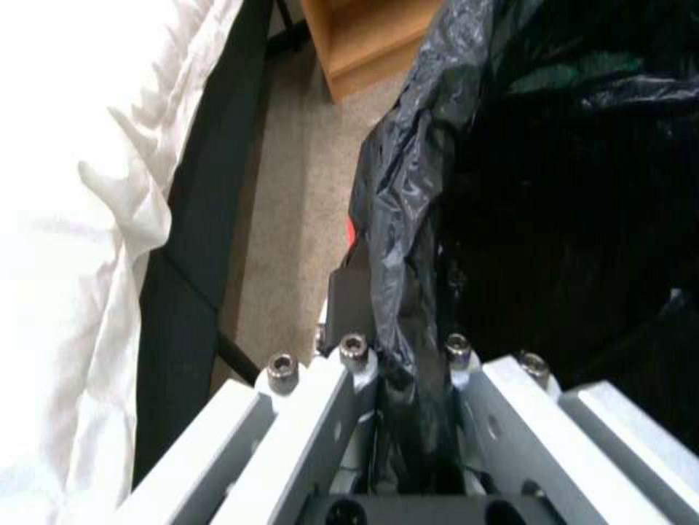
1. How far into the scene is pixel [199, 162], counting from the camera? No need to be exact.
Somewhere near 50 centimetres.
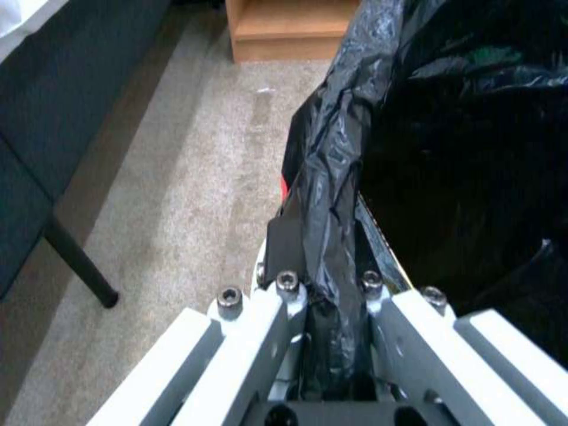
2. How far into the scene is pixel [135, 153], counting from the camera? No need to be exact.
Somewhere near 72 centimetres.
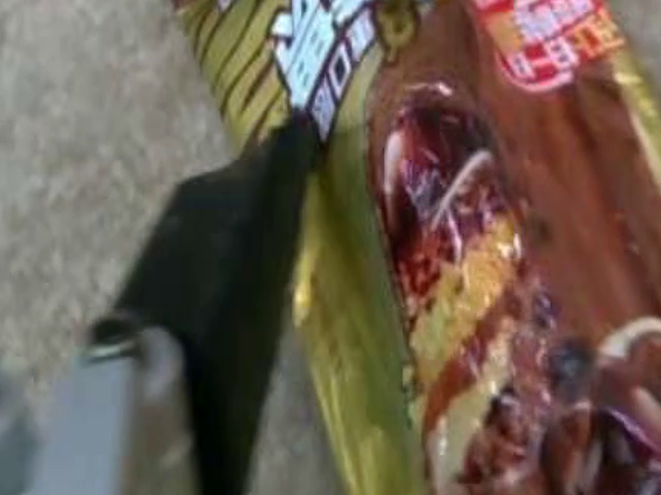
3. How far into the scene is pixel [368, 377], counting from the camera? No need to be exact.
Somewhere near 12 centimetres.
